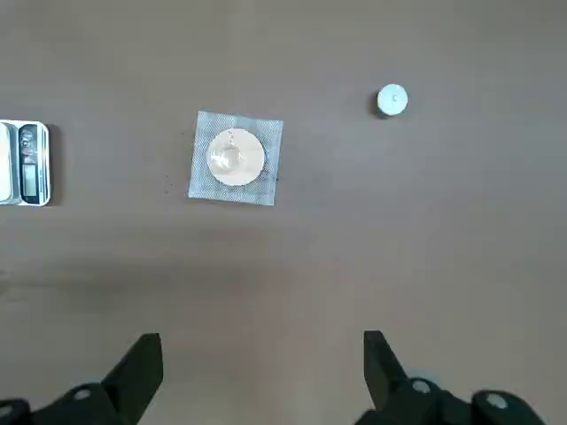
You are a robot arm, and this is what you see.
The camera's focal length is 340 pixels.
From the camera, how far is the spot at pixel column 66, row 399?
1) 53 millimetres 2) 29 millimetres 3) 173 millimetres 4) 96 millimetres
4) 96 millimetres
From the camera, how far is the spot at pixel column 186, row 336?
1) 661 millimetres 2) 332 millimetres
1) 661 millimetres
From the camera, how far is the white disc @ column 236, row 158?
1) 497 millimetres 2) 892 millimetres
1) 497 millimetres
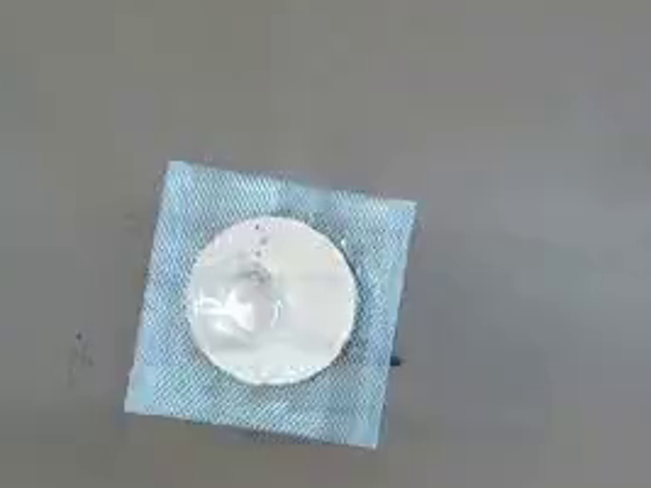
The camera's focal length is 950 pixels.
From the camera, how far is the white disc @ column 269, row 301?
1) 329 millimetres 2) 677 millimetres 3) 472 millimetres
3) 472 millimetres
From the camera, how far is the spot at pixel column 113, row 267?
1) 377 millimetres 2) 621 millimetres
2) 621 millimetres
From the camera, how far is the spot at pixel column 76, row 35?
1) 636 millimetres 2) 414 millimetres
1) 636 millimetres
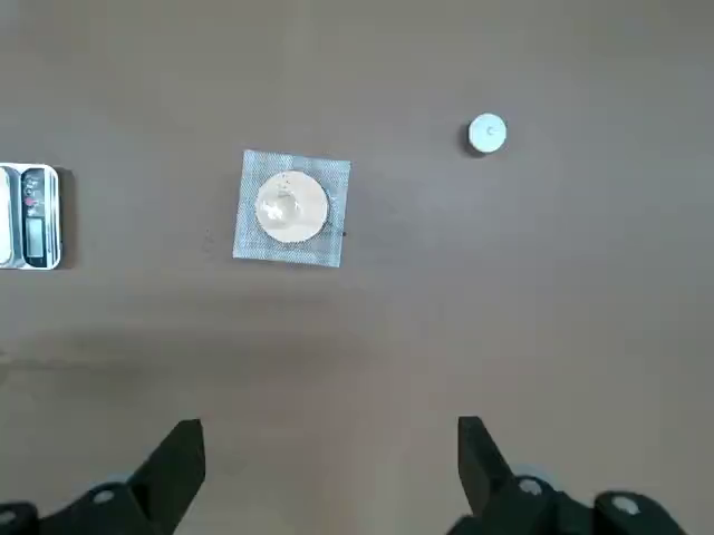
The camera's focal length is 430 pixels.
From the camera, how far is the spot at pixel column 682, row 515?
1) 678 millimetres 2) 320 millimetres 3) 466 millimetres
1) 678 millimetres
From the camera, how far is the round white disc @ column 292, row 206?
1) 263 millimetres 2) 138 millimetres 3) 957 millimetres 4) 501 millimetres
4) 501 millimetres
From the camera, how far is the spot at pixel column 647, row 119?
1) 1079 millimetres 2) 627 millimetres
2) 627 millimetres
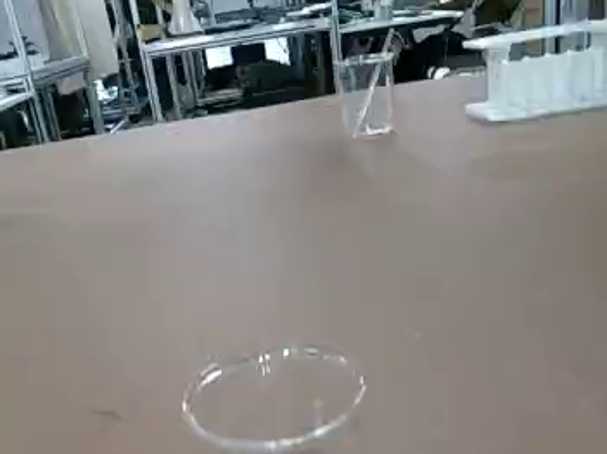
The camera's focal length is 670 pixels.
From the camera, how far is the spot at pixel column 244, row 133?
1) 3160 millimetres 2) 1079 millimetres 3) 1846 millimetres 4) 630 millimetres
2) 1079 millimetres
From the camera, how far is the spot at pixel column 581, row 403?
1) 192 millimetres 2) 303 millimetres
2) 303 millimetres
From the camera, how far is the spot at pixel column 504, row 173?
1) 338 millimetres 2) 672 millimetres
2) 672 millimetres
